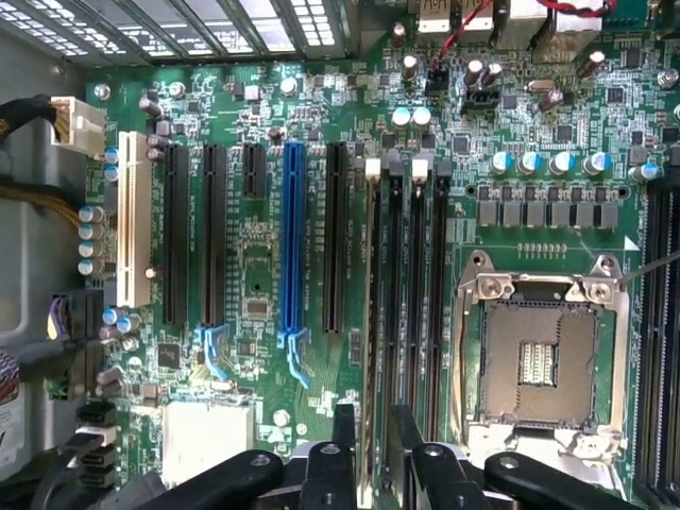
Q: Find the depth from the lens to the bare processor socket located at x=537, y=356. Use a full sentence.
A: Along the camera's viewing axis, the bare processor socket located at x=537, y=356 is 19.3cm out.
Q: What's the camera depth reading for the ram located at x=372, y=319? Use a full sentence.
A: The z-distance from the camera to the ram located at x=372, y=319 is 20.2cm.
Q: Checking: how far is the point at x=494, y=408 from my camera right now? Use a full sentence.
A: From the viewpoint of this photo, the point at x=494, y=408 is 19.6cm away.
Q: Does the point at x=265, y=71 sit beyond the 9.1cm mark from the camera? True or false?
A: True
